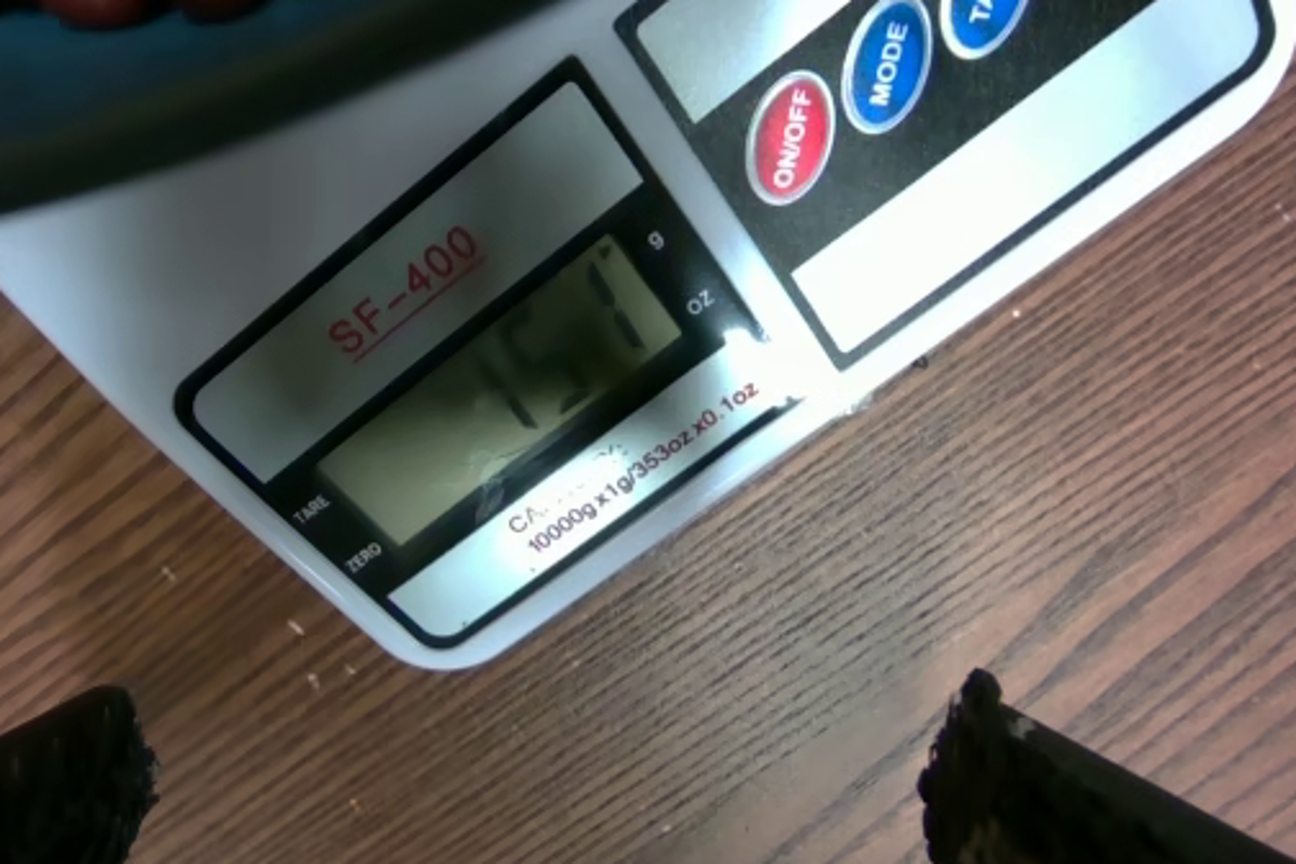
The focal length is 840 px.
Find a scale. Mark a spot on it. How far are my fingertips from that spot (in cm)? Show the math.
Where the fingertips would meet: pixel (548, 738), depth: about 9.5 cm
Scale: pixel (487, 312), depth: about 11.0 cm
Ahead = object depth - fingertip depth = 11.0 - 9.5 = 1.5 cm
Right of the fingertips: about -0.8 cm
Down from the fingertips: about -5.1 cm
Distance = sqrt(ahead^2 + right^2 + down^2) = sqrt(1.5^2 + (-0.8)^2 + (-5.1)^2) = 5.4 cm
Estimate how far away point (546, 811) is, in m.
0.158
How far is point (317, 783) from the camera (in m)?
0.154
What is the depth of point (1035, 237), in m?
0.114
